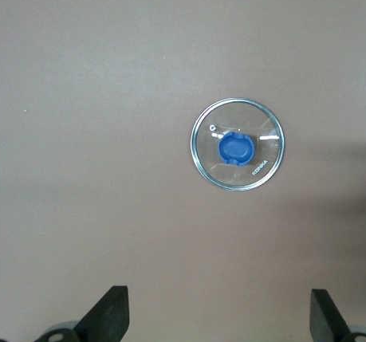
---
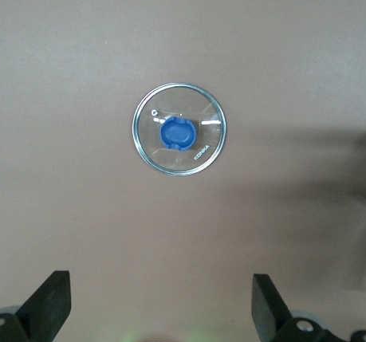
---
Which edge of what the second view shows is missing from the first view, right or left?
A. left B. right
B.
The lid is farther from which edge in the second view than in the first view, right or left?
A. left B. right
B.
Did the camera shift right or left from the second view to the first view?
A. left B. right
A.
